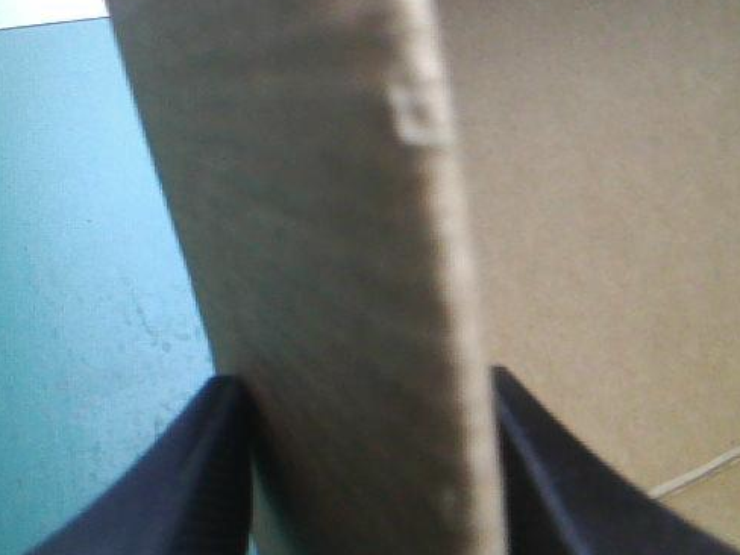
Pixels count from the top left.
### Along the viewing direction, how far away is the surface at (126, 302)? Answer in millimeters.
460 mm

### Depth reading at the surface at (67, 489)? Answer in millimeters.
401 mm

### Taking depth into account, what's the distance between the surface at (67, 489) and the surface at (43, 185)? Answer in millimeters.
203 mm

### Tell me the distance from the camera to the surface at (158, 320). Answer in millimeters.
458 mm

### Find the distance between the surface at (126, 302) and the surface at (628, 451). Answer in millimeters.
334 mm

